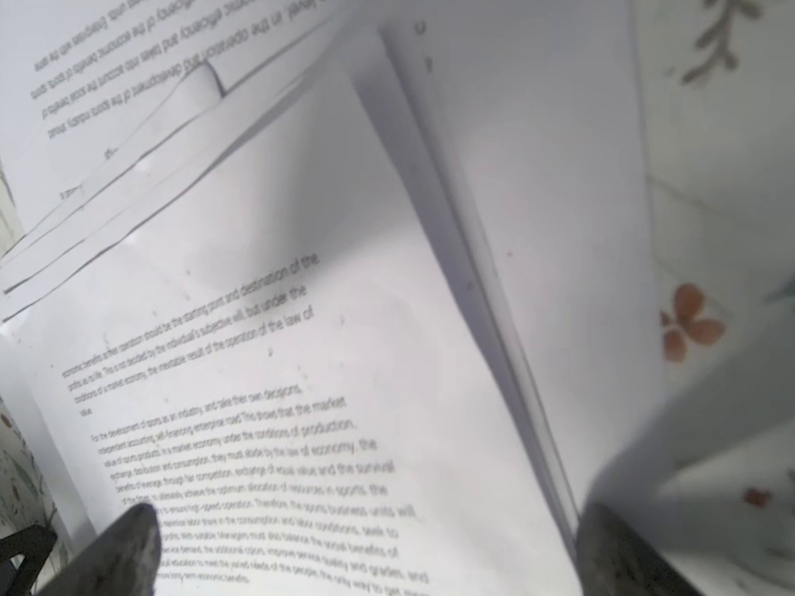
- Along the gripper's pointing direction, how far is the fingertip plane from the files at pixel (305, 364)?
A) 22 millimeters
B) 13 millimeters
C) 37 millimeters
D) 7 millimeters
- C) 37 millimeters
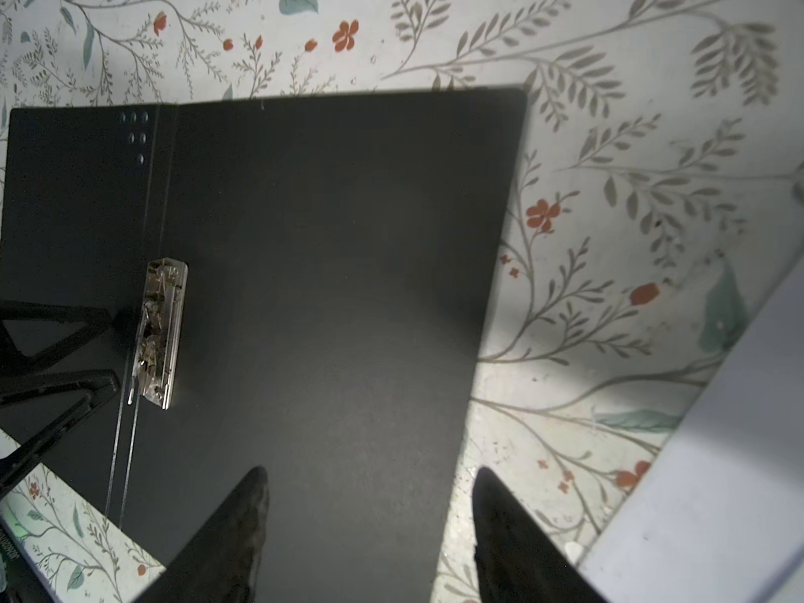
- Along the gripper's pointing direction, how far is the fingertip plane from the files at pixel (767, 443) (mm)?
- 19 millimeters
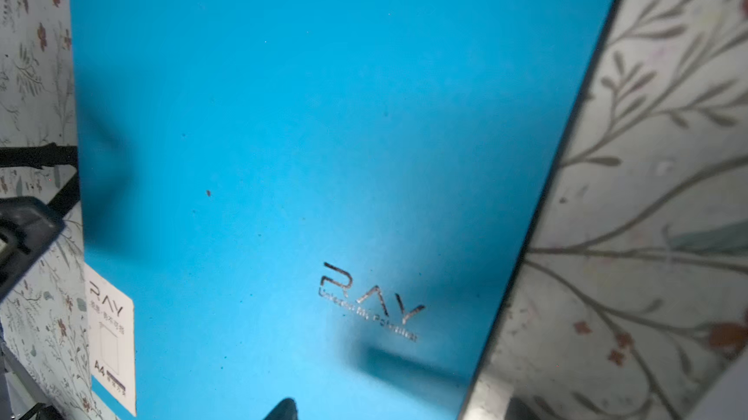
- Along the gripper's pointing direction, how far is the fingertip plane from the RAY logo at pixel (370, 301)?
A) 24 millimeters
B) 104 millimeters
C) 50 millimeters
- A) 24 millimeters
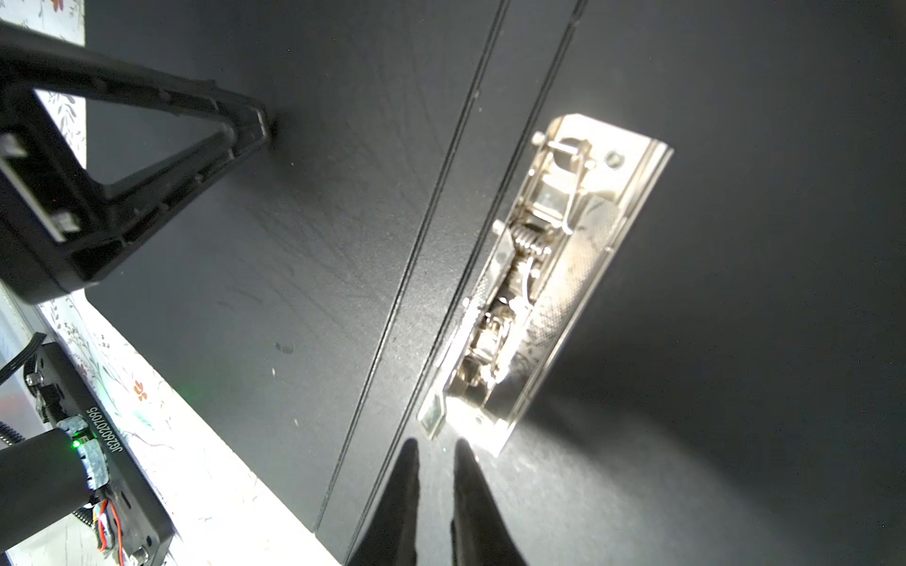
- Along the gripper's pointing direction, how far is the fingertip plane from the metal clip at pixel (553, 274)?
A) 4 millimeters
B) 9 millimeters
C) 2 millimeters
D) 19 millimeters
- D) 19 millimeters
